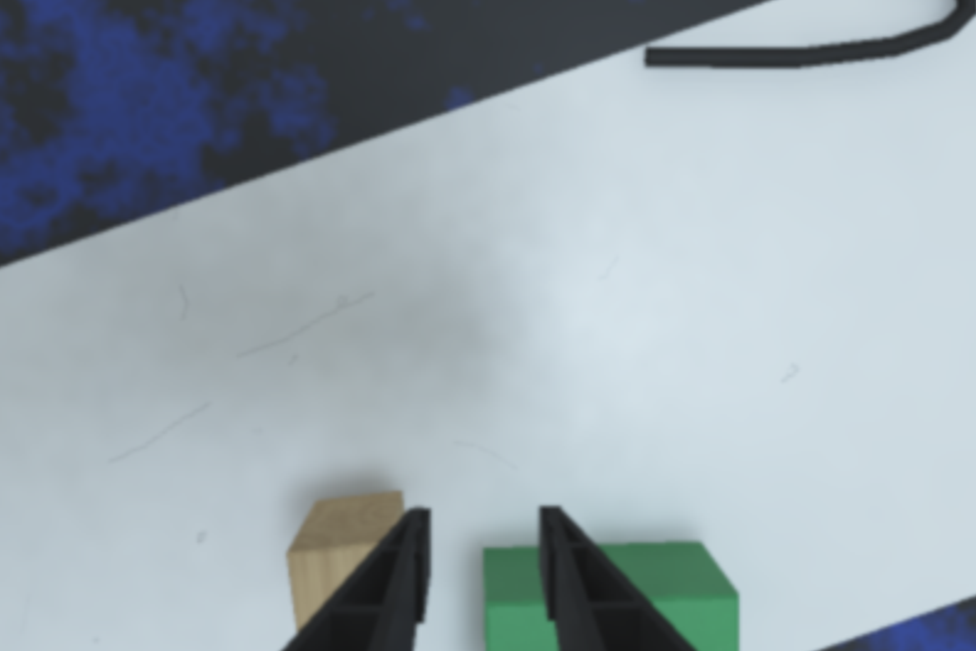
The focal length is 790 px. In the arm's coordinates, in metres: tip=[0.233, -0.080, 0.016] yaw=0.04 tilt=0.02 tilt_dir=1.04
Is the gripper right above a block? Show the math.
Block: pixel (336, 546)
Spot straight below the gripper: (479, 411)
Error right in the picture ≈ -0.040 m
Error up in the picture ≈ -0.027 m
Picture right, in the arm's axes = (cos(yaw), sin(yaw)) = (cos(0.04), sin(0.04)) = (0.999, 0.040)
Picture up, in the arm's axes = (-sin(yaw), cos(yaw)) = (-0.040, 0.999)
Move = error right * picture right + error up * picture up = -0.040 * (0.999, 0.040) + (-0.027) * (-0.040, 0.999) = (-0.039, -0.029) m
Goal = tip + move = (0.233, -0.080) + (-0.039, -0.029) = (0.194, -0.109) m
Distance to move = sqrt((-0.039)^2 + (-0.029)^2) = 0.049 m
Lined up (within 0.02 m)? 0.049 >= 0.02, so no
